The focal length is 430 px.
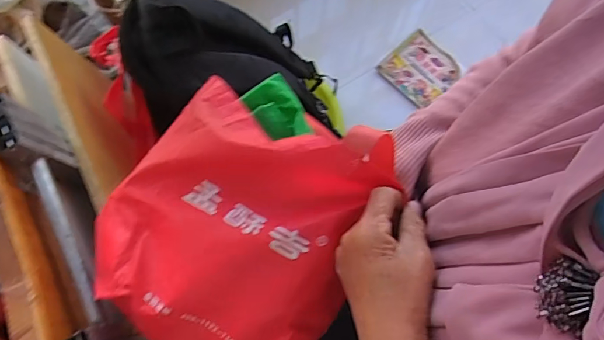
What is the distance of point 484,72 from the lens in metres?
0.410

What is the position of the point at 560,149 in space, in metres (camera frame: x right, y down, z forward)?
(0.143, -0.011, 0.250)

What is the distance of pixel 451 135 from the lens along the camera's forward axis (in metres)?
0.365

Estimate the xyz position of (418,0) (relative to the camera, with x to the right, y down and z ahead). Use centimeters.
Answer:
(46.2, -67.4, 178.2)

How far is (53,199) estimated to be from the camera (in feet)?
1.427

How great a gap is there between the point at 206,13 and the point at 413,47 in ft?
2.075

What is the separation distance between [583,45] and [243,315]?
1.017 ft

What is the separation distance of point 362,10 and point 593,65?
4.941 feet

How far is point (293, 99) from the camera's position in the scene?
0.502 m

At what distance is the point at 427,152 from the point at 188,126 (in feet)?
0.719

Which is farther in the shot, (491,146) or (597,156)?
(491,146)

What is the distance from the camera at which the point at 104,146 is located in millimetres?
547

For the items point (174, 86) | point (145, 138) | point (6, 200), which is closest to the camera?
point (6, 200)

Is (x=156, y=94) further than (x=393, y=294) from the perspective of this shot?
Yes

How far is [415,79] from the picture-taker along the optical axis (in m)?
1.070

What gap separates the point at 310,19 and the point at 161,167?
50.34 inches

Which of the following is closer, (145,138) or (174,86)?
(174,86)

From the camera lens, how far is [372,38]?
1818mm

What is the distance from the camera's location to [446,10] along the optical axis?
1.913m

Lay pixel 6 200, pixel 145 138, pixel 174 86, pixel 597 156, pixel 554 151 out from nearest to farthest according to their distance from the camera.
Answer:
pixel 597 156
pixel 554 151
pixel 6 200
pixel 174 86
pixel 145 138

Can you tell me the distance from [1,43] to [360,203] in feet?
1.753

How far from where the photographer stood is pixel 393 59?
107.8cm

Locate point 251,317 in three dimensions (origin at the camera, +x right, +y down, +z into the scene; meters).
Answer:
(-0.044, 0.129, 0.367)
